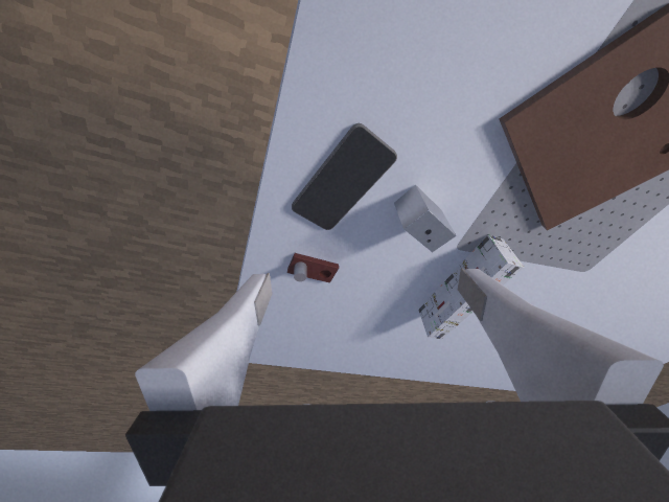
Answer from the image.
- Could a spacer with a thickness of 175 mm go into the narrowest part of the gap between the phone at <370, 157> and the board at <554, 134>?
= no
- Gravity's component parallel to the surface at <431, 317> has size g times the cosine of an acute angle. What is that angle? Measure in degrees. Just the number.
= 0
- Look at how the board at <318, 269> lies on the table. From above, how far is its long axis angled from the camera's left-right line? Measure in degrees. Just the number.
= 23
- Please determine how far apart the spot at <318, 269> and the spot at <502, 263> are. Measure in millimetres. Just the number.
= 273
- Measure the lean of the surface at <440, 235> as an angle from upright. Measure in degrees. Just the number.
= 90
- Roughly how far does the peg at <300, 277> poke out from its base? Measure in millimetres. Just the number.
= 24
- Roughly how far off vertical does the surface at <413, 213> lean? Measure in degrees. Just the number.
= 1
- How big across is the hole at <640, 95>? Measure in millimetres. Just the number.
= 52
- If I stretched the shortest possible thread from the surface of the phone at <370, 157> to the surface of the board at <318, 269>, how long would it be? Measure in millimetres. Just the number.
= 64
